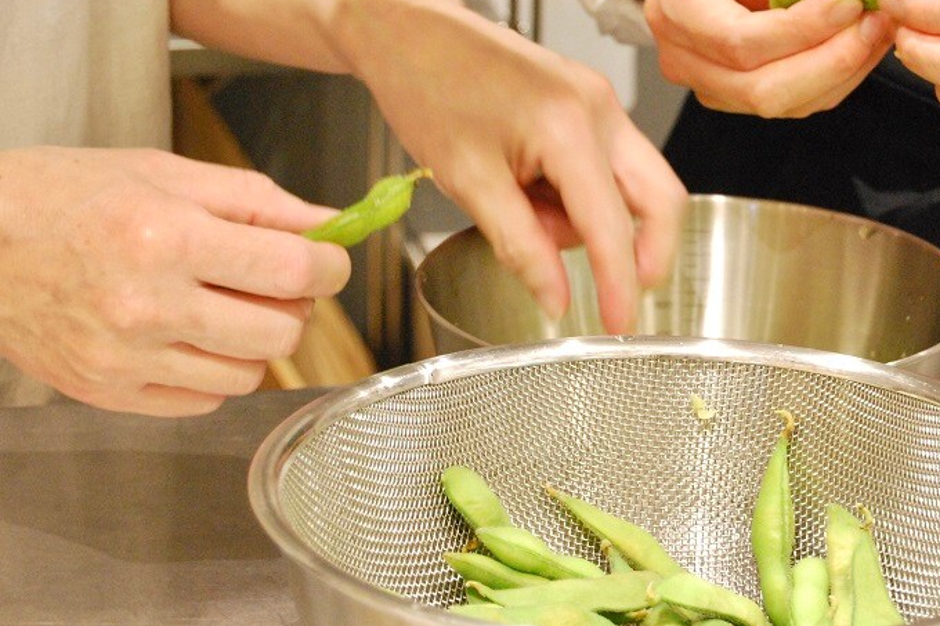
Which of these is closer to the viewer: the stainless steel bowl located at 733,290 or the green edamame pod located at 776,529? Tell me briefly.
Should be the green edamame pod.
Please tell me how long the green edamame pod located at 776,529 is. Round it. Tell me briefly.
6 centimeters end to end.
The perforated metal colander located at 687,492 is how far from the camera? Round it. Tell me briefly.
Roughly 70 centimeters.
